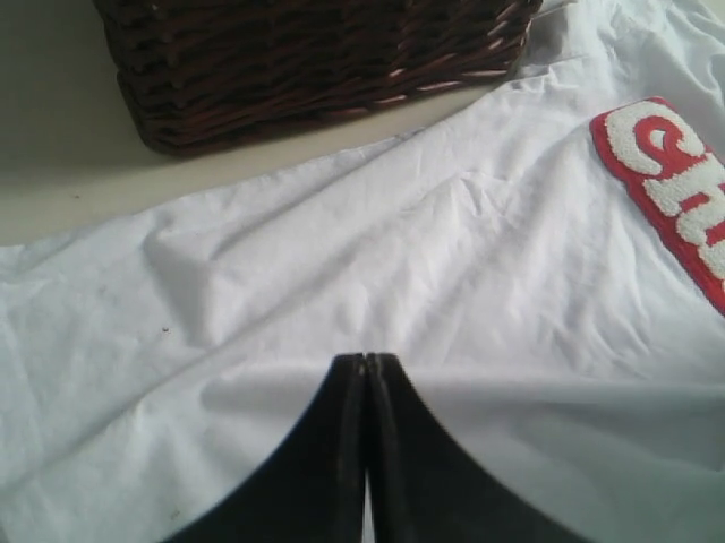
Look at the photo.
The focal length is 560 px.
The camera's distance to pixel 702,72 comes out to 0.407 m.
Pixel 402,32 and pixel 702,72 sit about 0.233 m from each other.
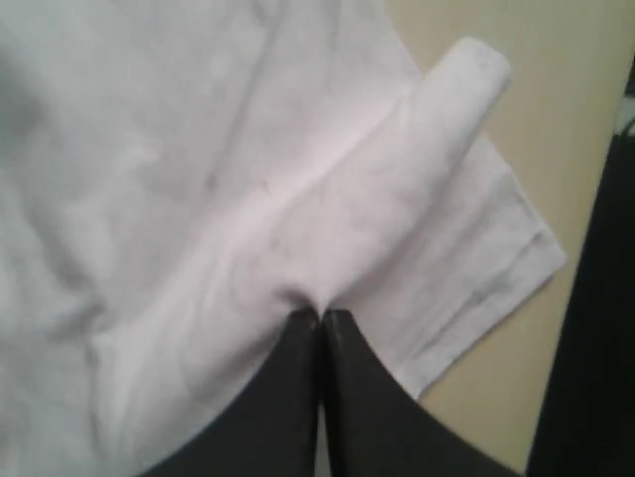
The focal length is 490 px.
The camera's distance to pixel 232,26 comes out to 0.147 m.
Pixel 180,217 and pixel 232,26 sit about 0.059 m from each other.
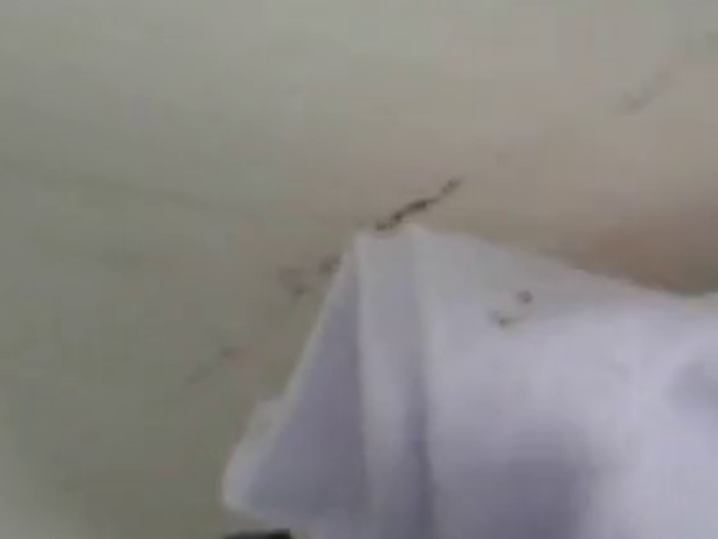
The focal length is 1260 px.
The camera's distance to pixel 403,393 comes out to 0.163 m.
Pixel 629,368 and pixel 532,229 sit about 0.025 m from each other.
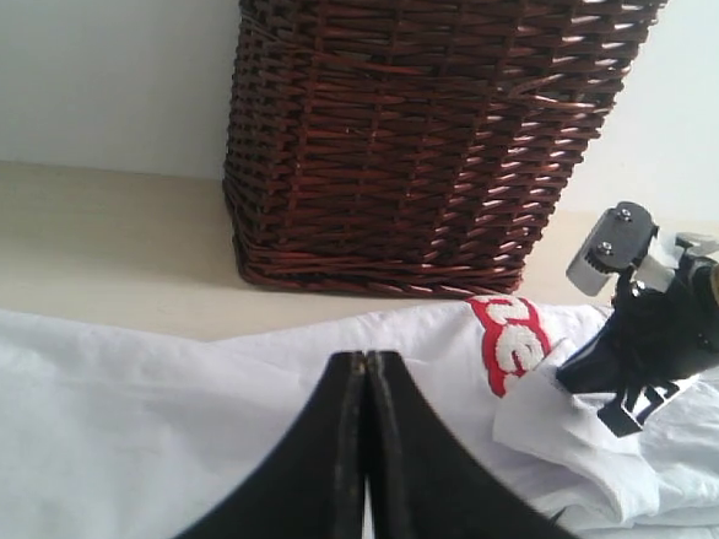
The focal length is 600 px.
The camera's distance to pixel 205,232 comes out to 0.576 m.
Pixel 157,307 and pixel 54,205 sit about 0.181 m from each other.
